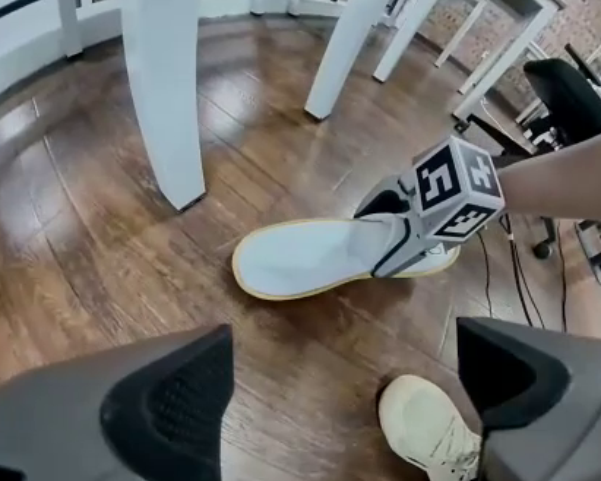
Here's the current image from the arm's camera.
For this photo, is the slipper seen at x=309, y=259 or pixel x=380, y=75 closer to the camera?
slipper seen at x=309, y=259
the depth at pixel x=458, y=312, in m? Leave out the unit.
0.368
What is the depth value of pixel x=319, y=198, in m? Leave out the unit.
0.399
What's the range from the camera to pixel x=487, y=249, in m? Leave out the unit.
0.480
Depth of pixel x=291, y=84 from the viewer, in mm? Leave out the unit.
552
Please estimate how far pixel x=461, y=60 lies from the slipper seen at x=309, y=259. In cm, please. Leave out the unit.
386.9
